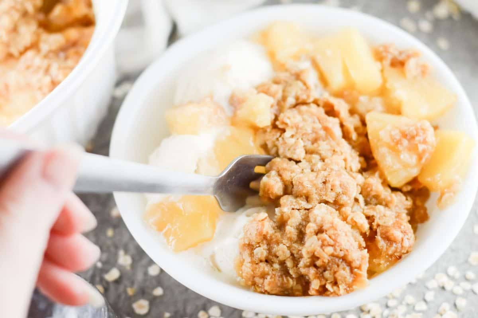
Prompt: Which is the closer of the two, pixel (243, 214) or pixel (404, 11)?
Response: Of pixel (243, 214) and pixel (404, 11), the camera is closer to pixel (243, 214).

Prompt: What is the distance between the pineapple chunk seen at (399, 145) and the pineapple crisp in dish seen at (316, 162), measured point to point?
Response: A straight line from the pineapple chunk seen at (399, 145) to the pineapple crisp in dish seen at (316, 162) would be 1.3 in long.

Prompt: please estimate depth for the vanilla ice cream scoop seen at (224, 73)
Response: The distance between the lens and the vanilla ice cream scoop seen at (224, 73) is 13.3 in.

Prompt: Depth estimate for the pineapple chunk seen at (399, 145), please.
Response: Seen from the camera, the pineapple chunk seen at (399, 145) lies at a depth of 12.2 in.

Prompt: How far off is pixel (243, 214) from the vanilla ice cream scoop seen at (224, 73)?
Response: The vanilla ice cream scoop seen at (224, 73) and pixel (243, 214) are 2.5 in apart.

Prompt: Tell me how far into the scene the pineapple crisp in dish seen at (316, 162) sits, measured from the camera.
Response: The pineapple crisp in dish seen at (316, 162) appears at a camera distance of 12.2 in.

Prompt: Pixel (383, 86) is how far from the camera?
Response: The distance from the camera to pixel (383, 86) is 13.3 in.

